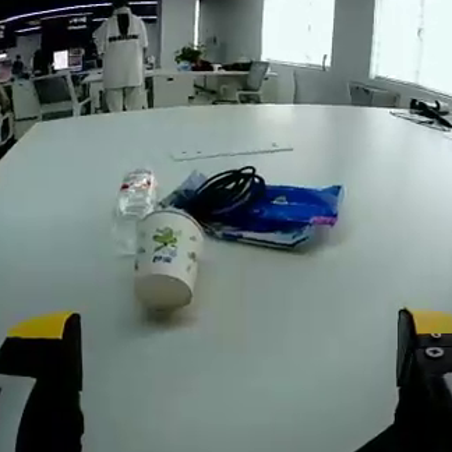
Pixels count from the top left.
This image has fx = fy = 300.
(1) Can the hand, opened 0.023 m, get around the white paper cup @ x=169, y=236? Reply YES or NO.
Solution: NO
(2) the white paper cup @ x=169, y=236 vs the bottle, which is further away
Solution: The bottle, I'd say.
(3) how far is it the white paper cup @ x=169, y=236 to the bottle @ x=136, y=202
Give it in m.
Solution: About 0.099 m.
